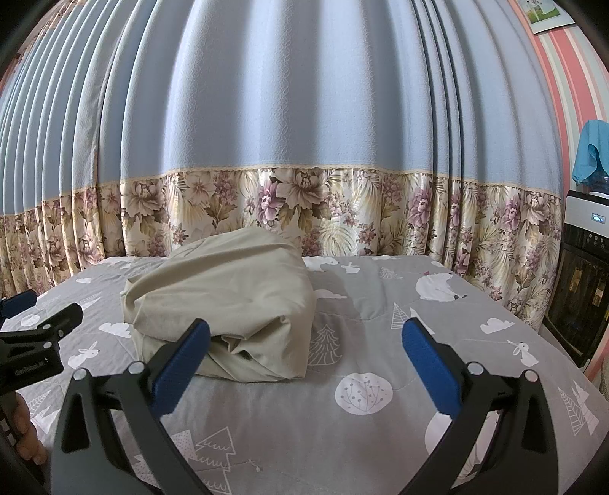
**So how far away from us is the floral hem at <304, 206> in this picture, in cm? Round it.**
69 centimetres

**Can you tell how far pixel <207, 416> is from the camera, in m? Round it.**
0.16 metres

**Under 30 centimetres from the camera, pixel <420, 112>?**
No

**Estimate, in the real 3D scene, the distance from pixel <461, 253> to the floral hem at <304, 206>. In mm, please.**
547 millimetres

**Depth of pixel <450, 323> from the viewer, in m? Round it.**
0.29 metres

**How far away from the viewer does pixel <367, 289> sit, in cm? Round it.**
42 centimetres

